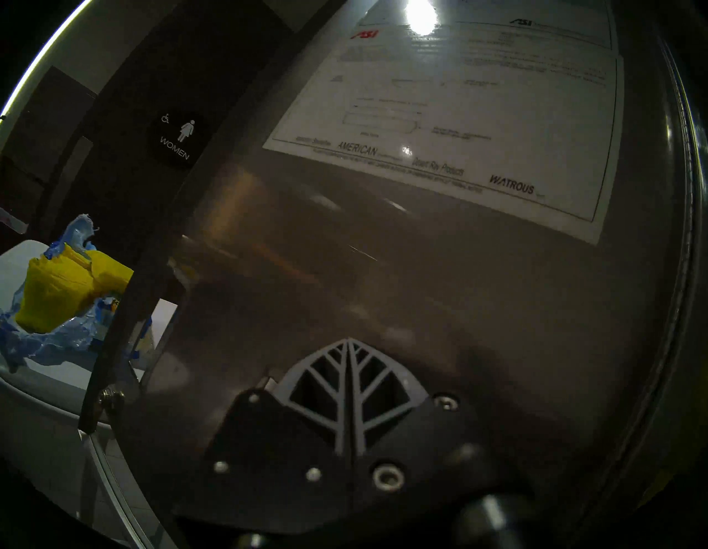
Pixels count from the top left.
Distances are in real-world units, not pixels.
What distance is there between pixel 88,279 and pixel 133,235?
1.139 meters

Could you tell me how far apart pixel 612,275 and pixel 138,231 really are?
1.622 meters

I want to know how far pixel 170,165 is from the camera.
1.214 meters

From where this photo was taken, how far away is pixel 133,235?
1.208 meters

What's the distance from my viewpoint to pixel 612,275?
0.089 meters

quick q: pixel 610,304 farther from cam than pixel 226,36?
No

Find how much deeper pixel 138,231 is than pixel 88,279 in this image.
0.889 meters

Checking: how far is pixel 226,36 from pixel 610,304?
1.781 meters

